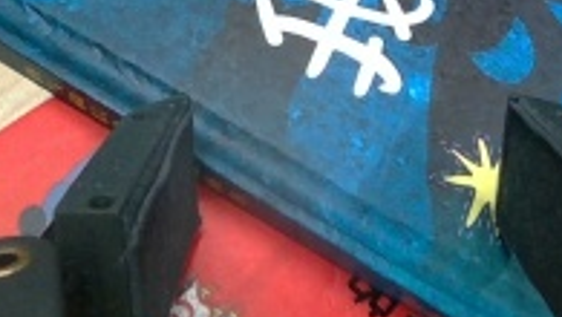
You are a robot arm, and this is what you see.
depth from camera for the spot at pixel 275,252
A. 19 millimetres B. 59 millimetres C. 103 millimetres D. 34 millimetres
C

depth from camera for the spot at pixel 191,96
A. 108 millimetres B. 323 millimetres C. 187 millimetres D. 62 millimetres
A

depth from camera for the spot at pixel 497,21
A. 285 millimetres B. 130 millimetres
B

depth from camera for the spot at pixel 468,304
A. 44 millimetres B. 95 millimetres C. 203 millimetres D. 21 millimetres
B

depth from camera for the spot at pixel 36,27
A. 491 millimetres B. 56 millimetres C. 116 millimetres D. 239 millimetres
C

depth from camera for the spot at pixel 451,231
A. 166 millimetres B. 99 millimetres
B

